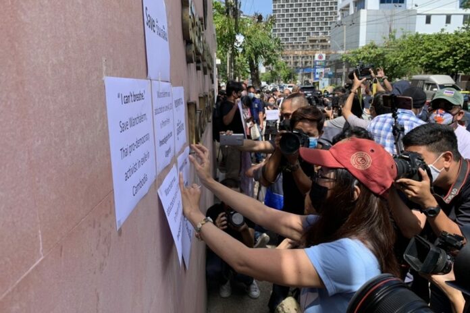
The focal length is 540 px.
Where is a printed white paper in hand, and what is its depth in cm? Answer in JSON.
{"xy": [130, 141], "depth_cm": 103.6}
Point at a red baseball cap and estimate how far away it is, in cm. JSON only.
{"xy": [358, 162], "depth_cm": 137.2}
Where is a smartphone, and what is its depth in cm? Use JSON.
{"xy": [398, 101], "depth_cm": 285.9}
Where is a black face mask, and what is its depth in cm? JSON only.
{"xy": [318, 196], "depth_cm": 142.7}
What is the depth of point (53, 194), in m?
0.793
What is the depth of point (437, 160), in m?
1.901
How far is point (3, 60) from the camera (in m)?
0.722
